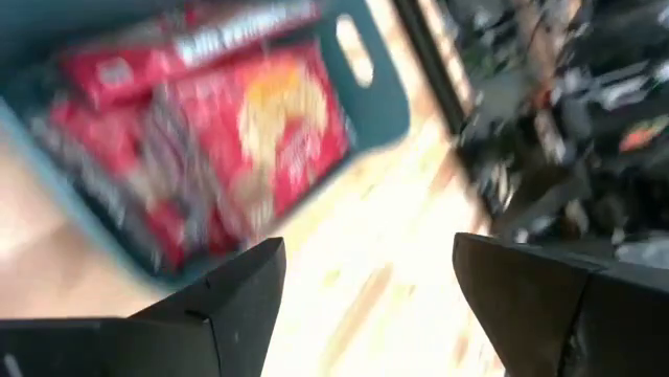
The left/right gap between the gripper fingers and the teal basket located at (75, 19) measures 6.5 inches to the left.
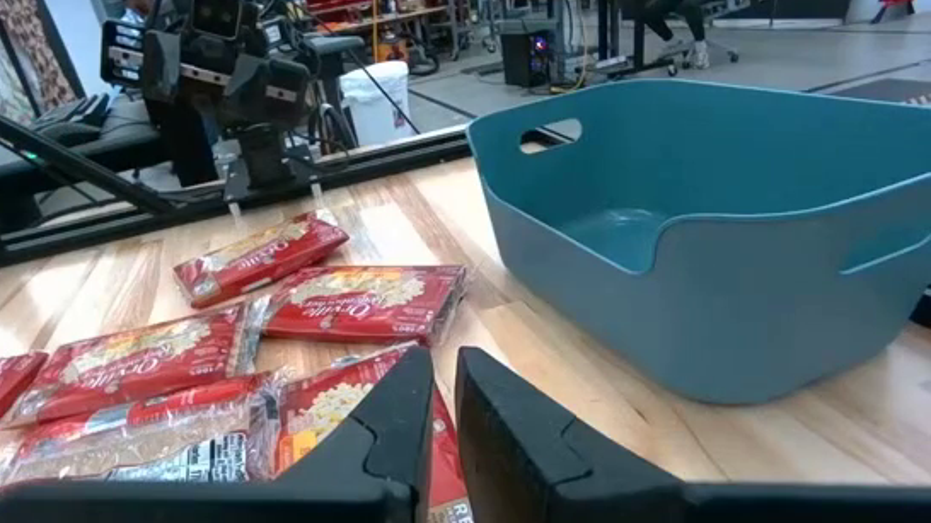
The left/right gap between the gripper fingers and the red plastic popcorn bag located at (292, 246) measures 4.2 inches to the left.
